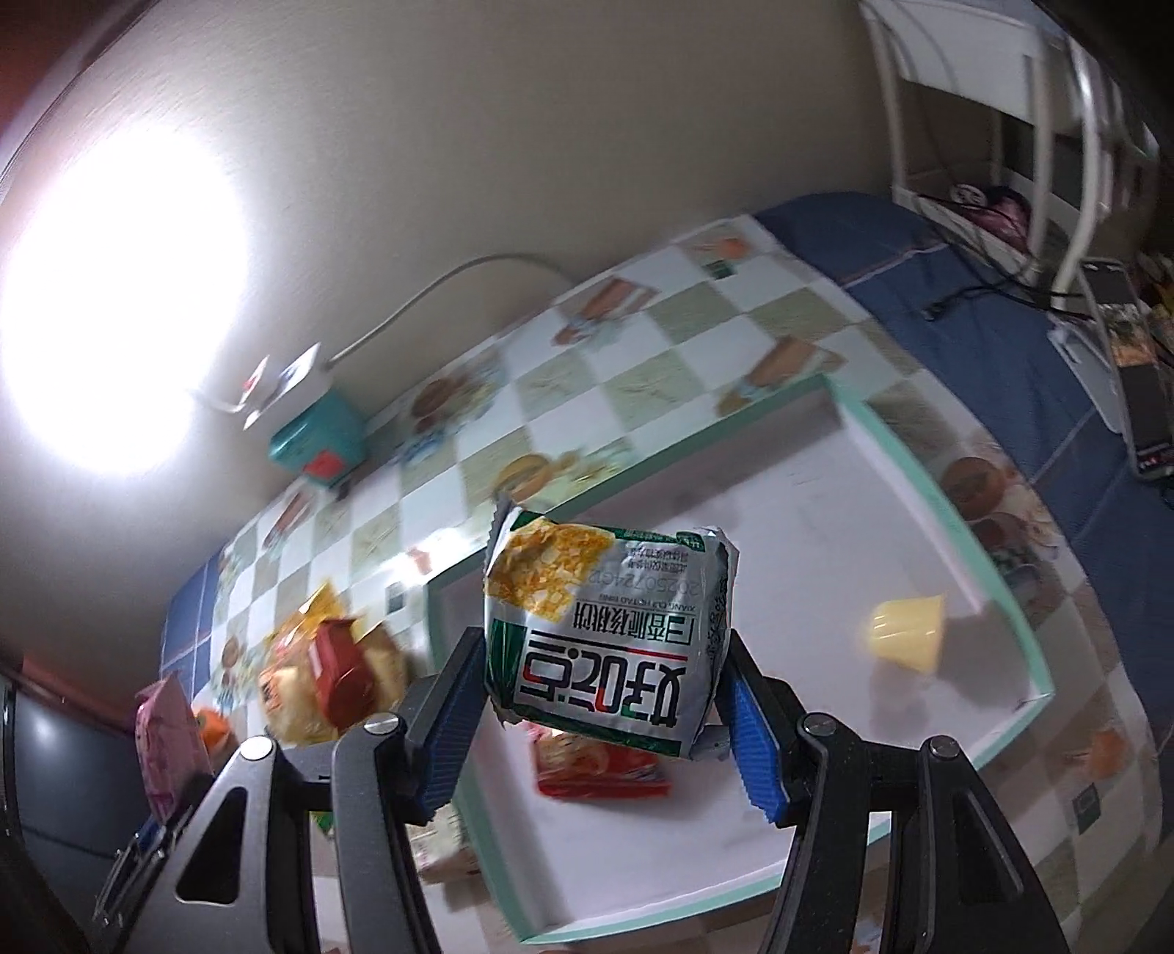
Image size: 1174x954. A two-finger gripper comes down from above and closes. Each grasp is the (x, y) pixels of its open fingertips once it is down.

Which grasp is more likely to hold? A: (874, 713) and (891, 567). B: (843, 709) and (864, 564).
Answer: A

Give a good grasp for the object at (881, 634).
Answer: [[864, 594], [932, 691]]

